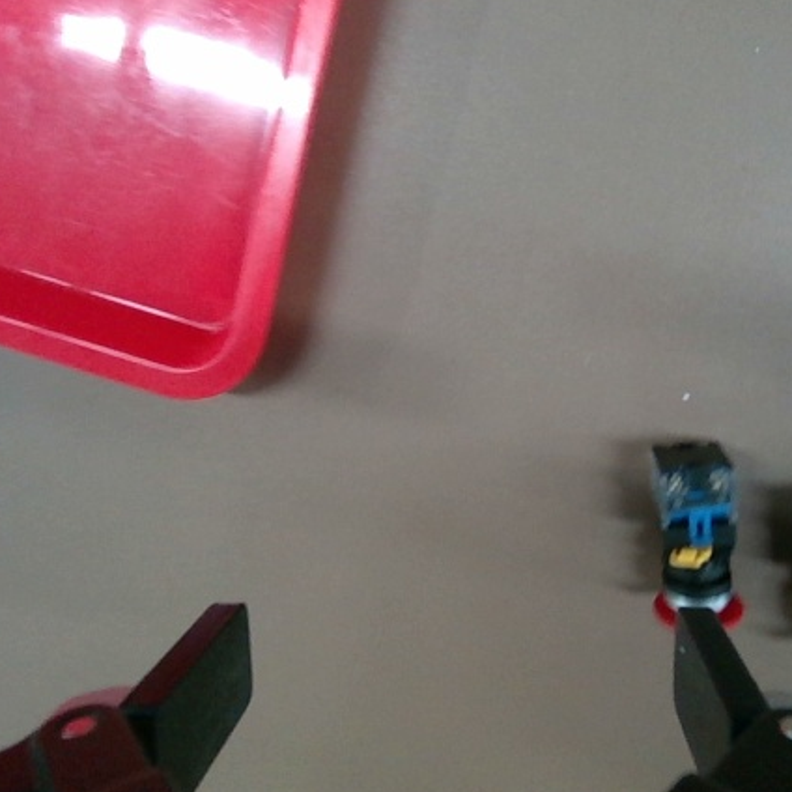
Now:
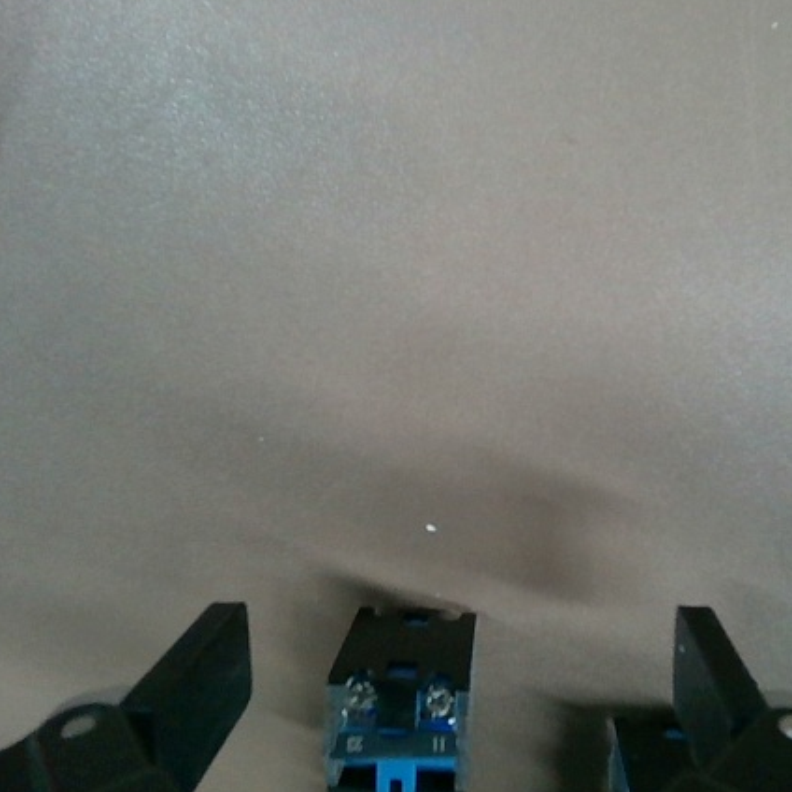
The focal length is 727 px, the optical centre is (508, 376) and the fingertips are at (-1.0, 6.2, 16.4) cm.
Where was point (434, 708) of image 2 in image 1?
[715, 483]
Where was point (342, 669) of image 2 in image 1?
[663, 469]
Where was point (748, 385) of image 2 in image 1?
out of view
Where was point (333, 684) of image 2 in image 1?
[661, 476]
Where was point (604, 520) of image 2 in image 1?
[784, 380]
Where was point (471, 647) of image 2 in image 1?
[723, 454]
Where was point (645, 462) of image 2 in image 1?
out of view
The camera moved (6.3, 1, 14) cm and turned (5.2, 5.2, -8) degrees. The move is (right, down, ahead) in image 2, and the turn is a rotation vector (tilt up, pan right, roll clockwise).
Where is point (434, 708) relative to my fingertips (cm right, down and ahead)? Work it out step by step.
In image 1: (715, 483)
Lens distortion: small
Corrected for the turn = (715, 483) rotated by (-5.2, -5.2, 8) degrees = (627, 572)
Parallax in x = 627 − 434 = 193 px
Pixels from centre = 627 − 508 = 119 px
Depth = (focal length × move right − pixels from centre × move ahead) / parallax = (727 × 6.3 − 119 × 14) / 193 = (4580.1 − 1666) / 193 = 2914.1 / 193 = 15.1 cm
Right of the camera = (x − centre x) × depth / focal length = (434 − 508) × 15.1 / 727 = -1.5 cm
Down from the camera = (y − centre y) × depth / focal length = (708 − 376) × 15.1 / 727 = 6.9 cm
From the fingertips = (right, down, depth) − fingertips = (-1.5, 6.9, 15.1) − (-1.0, 6.2, 16.4) = (-0.5, 0.7, -1.3) cm
Is that point where the fingertips would close? yes
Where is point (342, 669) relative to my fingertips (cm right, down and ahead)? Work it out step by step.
In image 1: (663, 469)
Lens distortion: small
Corrected for the turn = (663, 469) rotated by (-5.2, -5.2, 8) degrees = (578, 551)
Parallax in x = 578 − 342 = 236 px
Pixels from centre = 578 − 508 = 70 px
Depth = (focal length × move right − pixels from centre × move ahead) / parallax = (727 × 6.3 − 70 × 14) / 236 = (4580.1 − 980) / 236 = 3600.1 / 236 = 15.3 cm
Right of the camera = (x − centre x) × depth / focal length = (342 − 508) × 15.3 / 727 = -3.5 cm
Down from the camera = (y − centre y) × depth / focal length = (669 − 376) × 15.3 / 727 = 6.2 cm
From the fingertips = (right, down, depth) − fingertips = (-3.5, 6.2, 15.3) − (-1.0, 6.2, 16.4) = (-2.5, 0.0, -1.1) cm
Is that point where the fingertips would close? maybe
